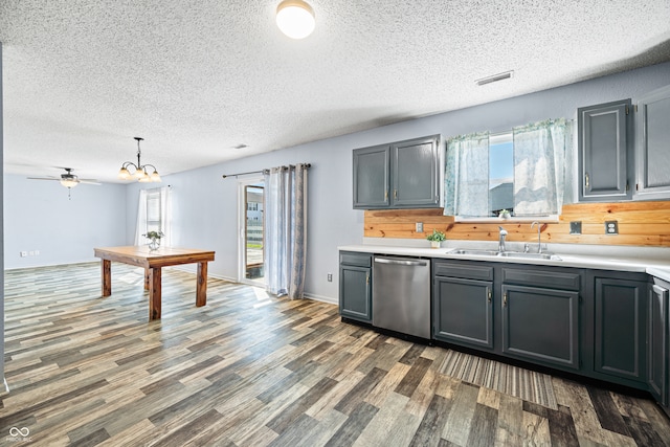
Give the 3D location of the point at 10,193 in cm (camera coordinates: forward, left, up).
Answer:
(667, 772, 72)

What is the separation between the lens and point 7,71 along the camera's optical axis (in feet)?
7.38

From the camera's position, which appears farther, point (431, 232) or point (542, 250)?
point (431, 232)

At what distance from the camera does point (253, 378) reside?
2150 millimetres

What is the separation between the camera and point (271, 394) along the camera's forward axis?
6.41ft

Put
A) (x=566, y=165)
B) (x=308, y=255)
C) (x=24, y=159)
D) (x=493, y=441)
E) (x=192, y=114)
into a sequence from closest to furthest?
(x=493, y=441), (x=566, y=165), (x=192, y=114), (x=308, y=255), (x=24, y=159)

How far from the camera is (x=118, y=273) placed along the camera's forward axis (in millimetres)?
6289

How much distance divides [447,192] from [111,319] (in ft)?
13.8

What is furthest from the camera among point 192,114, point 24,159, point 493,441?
point 24,159

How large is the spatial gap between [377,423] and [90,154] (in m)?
6.09

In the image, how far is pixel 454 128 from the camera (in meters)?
3.09

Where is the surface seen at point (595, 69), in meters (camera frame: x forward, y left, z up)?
(2.28, -2.12, 1.25)

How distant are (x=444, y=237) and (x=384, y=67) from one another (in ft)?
5.93

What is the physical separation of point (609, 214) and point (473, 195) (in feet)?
3.49

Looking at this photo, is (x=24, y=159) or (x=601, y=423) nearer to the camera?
(x=601, y=423)

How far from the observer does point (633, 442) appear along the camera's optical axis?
1.51 metres

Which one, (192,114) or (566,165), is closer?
(566,165)

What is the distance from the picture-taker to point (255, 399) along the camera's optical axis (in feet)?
6.23

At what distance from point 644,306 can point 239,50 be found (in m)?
3.26

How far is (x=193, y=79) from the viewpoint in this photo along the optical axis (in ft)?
7.93

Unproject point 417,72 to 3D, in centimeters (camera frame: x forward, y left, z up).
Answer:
(233, -68, 125)

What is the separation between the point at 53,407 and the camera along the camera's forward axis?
5.90ft

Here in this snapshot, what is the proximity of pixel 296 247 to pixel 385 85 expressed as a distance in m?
2.57
